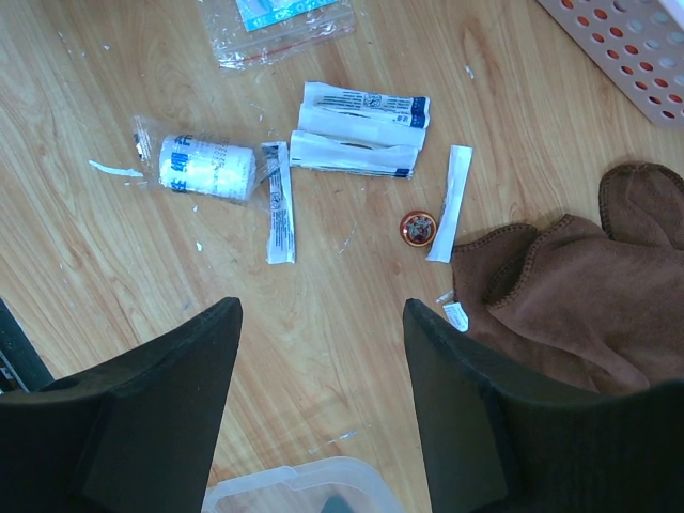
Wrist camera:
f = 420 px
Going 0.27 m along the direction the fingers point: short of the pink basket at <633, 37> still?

no

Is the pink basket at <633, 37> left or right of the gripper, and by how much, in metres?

right: 0.176

